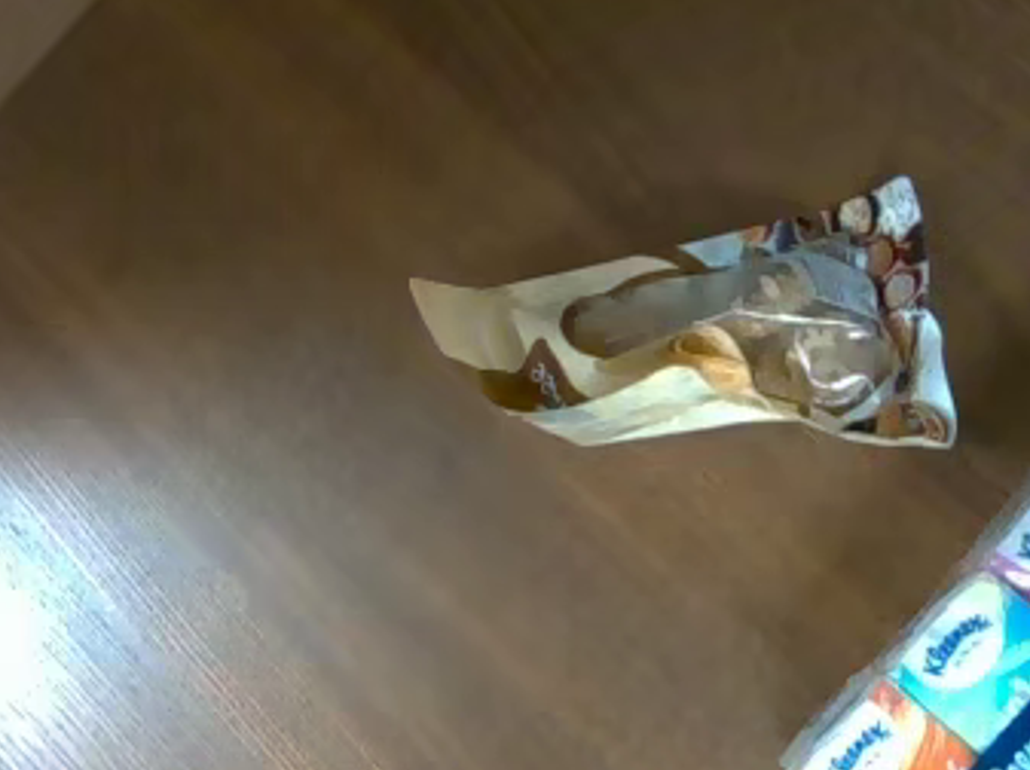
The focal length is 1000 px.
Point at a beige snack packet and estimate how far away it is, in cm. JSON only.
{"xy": [762, 325], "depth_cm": 38.6}
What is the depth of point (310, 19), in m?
0.481
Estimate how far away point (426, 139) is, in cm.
46.7
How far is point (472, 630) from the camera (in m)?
0.440
